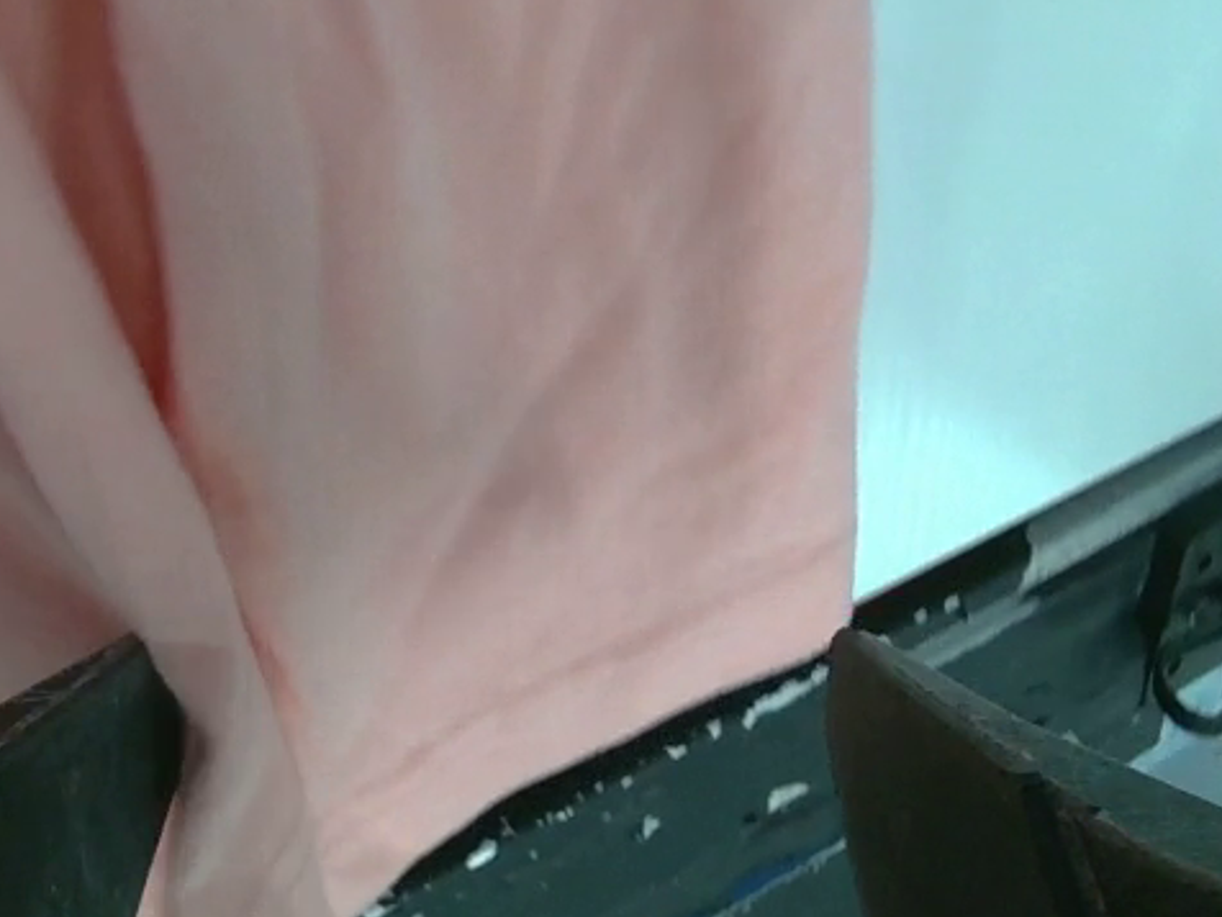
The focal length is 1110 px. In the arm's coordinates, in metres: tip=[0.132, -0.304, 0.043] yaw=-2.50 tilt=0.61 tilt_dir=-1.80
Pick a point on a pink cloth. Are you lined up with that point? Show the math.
Pink cloth: at (65, 270)
Where the gripper would land if lowered vertically: (402, 542)
Gap right in the image ~ -0.043 m
Gap up in the image ~ 0.050 m
Image right, in the arm's axes = (cos(yaw), sin(yaw)) = (cos(-2.50), sin(-2.50)) = (-0.801, -0.598)
Image up, in the arm's axes = (-sin(yaw), cos(yaw)) = (0.598, -0.801)
Move = gap right * image right + gap up * image up = -0.043 * (-0.801, -0.598) + 0.050 * (0.598, -0.801) = (0.064, -0.014) m
Goal = tip + move = (0.132, -0.304) + (0.064, -0.014) = (0.196, -0.318) m
Distance to move = sqrt(0.064**2 + (-0.014)**2) = 0.066 m
Lined up (within 0.02 m)? 0.066 >= 0.02, so no
